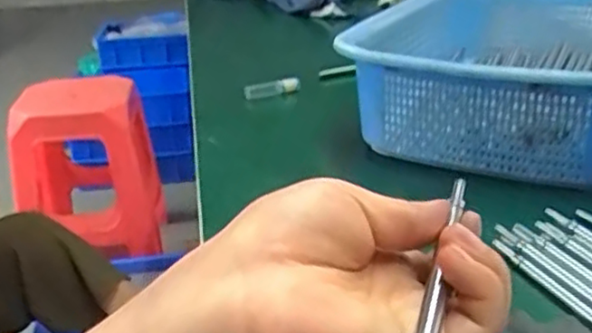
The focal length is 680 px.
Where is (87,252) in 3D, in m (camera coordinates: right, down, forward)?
(-0.349, 0.143, 1.116)

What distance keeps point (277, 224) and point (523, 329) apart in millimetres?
163

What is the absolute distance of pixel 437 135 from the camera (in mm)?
489

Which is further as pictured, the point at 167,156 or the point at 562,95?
the point at 167,156

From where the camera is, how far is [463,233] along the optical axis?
23.4 cm

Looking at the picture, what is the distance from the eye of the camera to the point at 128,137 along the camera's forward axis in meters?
1.398

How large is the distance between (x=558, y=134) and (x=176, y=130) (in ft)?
4.757

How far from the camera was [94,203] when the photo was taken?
6.181 ft

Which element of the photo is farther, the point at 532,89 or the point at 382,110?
the point at 382,110

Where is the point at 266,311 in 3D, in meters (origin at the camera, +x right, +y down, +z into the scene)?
(-0.009, 0.043, 0.201)

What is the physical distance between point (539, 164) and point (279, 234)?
300 mm

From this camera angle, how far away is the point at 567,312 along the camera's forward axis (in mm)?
347

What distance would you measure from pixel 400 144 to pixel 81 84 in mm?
1095

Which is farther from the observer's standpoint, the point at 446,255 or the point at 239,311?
the point at 446,255

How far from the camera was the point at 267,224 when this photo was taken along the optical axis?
22.1 cm

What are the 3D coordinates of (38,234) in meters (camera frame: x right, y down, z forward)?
(-0.417, 0.111, 1.077)

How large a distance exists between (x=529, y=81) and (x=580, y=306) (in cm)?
14.9

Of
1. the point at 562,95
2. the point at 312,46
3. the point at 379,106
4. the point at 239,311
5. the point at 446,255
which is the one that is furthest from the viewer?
the point at 312,46

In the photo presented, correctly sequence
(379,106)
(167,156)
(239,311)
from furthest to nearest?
(167,156), (379,106), (239,311)

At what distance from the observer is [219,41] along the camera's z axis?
979 millimetres

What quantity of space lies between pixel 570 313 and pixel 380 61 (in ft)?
0.681

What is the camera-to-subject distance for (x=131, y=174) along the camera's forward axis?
1442 millimetres

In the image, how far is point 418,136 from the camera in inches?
19.56
